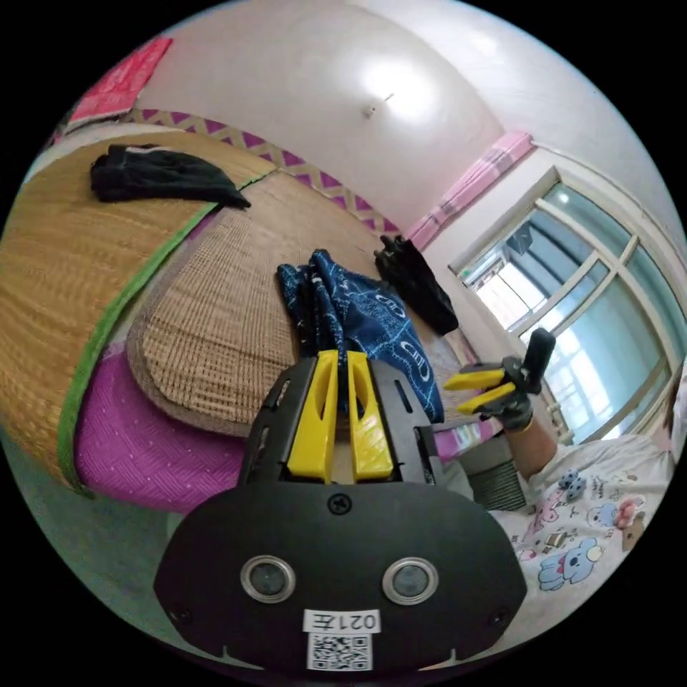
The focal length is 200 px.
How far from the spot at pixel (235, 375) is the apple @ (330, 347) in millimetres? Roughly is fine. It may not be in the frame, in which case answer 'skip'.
skip
Depth reading at the woven mat @ (215, 315) in millimetres? Roughly is fine. It may not be in the frame, in which case answer 'skip'.
roughly 219 mm
Tell me the distance from the viewpoint to the spot at pixel (473, 341). In millimetres, please. Roughly is fine.
roughly 1435 mm
